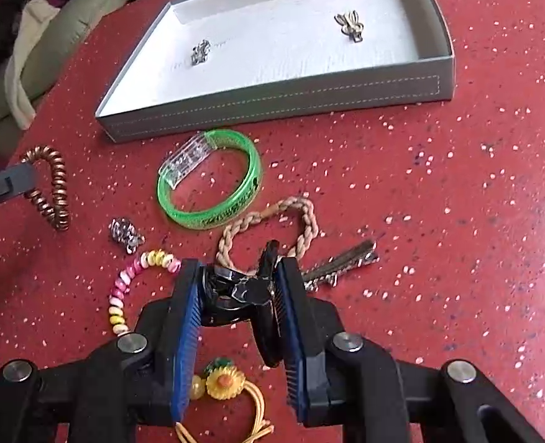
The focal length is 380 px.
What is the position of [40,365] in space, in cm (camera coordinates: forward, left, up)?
(22.0, 15.8, -10.7)

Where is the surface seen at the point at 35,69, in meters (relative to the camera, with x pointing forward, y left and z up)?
(0.921, 0.709, 0.443)

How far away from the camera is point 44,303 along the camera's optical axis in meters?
0.250

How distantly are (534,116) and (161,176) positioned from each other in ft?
0.849

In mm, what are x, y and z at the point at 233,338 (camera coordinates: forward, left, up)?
(196, 20, -62)

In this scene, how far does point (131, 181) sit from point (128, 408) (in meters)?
0.253

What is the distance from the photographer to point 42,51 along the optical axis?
89.6 centimetres

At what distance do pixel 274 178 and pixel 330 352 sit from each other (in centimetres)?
17.8

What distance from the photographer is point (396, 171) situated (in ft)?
0.714

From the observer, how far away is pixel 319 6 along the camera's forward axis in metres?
0.339

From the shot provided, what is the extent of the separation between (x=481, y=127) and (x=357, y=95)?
86 mm

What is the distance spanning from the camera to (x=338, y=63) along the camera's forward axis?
281 millimetres

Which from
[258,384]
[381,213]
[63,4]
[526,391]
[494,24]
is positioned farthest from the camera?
[63,4]

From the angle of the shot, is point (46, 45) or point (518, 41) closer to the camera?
point (518, 41)

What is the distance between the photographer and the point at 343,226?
0.211 m

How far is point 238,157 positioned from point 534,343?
21.9cm

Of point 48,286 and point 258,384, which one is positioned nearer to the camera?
point 258,384

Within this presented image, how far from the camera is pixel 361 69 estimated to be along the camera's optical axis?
0.220 metres

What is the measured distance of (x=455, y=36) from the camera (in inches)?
10.29

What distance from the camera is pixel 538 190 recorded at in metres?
0.178

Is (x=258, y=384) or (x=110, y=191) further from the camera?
(x=110, y=191)

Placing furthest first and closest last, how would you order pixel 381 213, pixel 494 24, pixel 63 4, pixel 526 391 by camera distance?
pixel 63 4 > pixel 494 24 > pixel 381 213 > pixel 526 391

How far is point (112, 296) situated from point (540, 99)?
31.4 centimetres
